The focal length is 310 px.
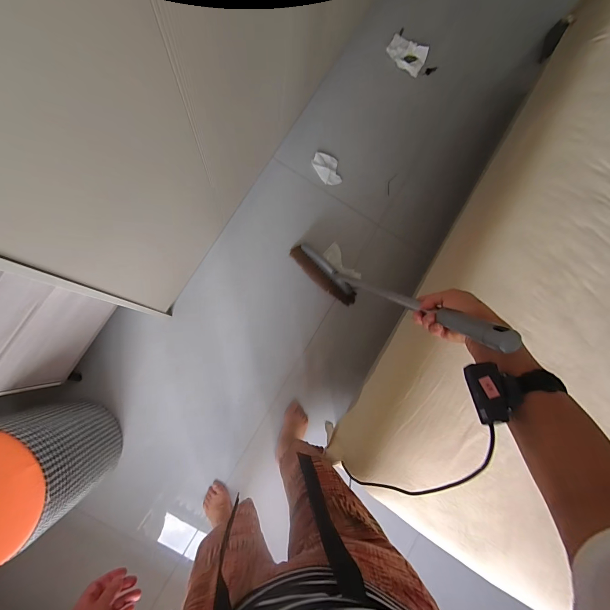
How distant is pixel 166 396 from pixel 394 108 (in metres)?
1.654

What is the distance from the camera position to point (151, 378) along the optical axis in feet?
3.960

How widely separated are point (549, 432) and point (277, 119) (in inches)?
47.07

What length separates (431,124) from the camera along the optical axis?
5.149 feet

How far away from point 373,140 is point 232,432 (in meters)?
1.483

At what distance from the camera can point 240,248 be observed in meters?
1.201

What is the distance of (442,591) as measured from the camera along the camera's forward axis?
0.963 m

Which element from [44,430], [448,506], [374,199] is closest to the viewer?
[448,506]

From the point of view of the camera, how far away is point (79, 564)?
105.8cm

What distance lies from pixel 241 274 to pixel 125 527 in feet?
3.585

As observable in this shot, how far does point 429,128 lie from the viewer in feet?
5.154

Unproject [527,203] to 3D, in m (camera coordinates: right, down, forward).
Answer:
(0.565, -0.256, 0.830)

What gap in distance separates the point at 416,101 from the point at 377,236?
0.698 meters

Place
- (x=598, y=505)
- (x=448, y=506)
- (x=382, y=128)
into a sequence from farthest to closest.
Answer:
(x=382, y=128) > (x=448, y=506) > (x=598, y=505)

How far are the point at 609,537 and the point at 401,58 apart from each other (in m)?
1.802

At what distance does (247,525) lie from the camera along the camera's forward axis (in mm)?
704

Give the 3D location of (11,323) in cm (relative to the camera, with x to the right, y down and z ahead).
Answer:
(-65.4, 4.4, 66.8)

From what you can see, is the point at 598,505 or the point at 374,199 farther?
the point at 374,199

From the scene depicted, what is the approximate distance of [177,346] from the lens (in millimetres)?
1192

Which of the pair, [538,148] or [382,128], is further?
[382,128]

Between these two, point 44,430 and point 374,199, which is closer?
point 44,430

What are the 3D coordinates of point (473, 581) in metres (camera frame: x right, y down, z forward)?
(0.524, 0.863, 0.933)

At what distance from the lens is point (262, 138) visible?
115.7 cm
